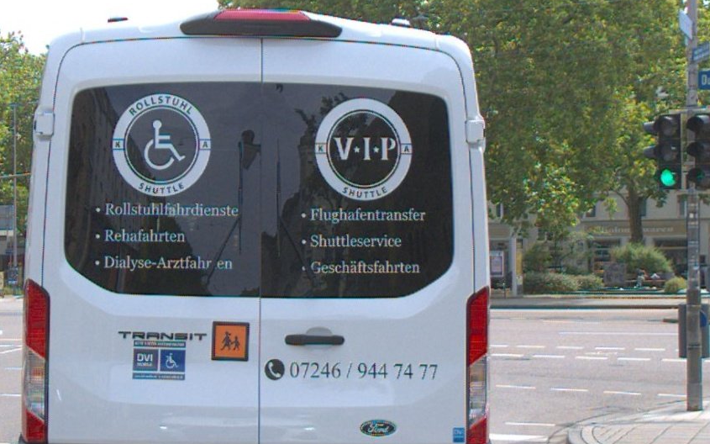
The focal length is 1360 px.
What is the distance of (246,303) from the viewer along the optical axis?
5.26 metres

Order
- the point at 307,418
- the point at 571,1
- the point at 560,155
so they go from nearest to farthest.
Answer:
the point at 307,418 < the point at 571,1 < the point at 560,155

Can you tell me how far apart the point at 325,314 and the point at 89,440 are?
103 cm

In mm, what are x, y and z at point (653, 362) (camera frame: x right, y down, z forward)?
(4519, 2049, 21081)

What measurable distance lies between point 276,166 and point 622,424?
859cm

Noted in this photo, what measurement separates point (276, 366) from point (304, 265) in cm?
39

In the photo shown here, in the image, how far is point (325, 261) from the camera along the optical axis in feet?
17.5

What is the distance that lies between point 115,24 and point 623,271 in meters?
70.1

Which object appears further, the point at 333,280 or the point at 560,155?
the point at 560,155

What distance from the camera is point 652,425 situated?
1296cm

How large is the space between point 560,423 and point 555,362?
7100mm

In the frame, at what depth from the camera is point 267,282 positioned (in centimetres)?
522

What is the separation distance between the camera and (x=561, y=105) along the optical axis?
181ft

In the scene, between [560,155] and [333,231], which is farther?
[560,155]

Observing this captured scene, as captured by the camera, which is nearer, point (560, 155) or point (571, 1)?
point (571, 1)

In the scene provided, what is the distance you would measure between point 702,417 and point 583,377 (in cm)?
543

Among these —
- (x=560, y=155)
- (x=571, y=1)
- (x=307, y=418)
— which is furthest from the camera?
(x=560, y=155)

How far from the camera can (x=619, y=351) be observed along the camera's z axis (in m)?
23.5

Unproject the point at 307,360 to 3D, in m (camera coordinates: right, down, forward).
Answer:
(-0.19, 0.51, 5.27)

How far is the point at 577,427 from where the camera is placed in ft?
42.1

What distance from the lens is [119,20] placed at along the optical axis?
5.42 meters

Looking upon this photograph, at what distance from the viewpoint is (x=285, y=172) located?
5316 millimetres

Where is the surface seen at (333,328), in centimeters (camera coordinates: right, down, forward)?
(-8, 39, 528)
